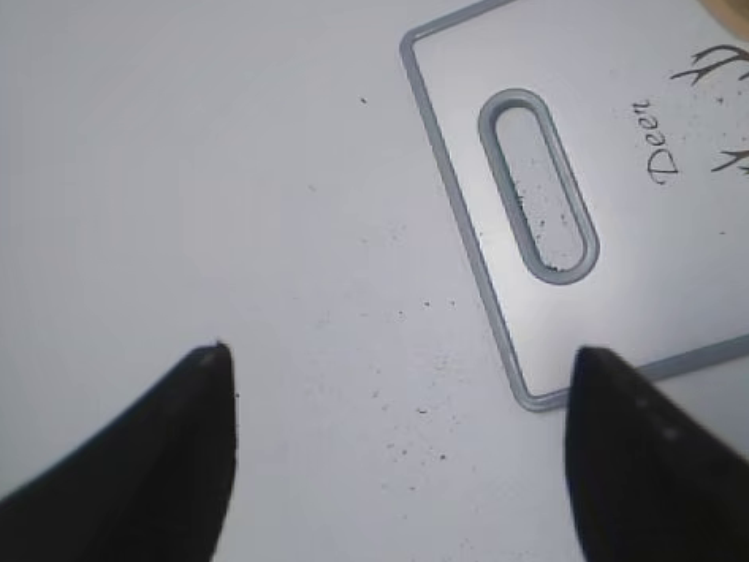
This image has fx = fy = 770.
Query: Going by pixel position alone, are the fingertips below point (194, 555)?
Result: No.
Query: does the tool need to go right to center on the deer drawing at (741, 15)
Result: yes
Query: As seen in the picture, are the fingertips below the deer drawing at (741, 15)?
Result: Yes.
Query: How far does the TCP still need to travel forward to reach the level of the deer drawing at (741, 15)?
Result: Close to 31.9 cm.
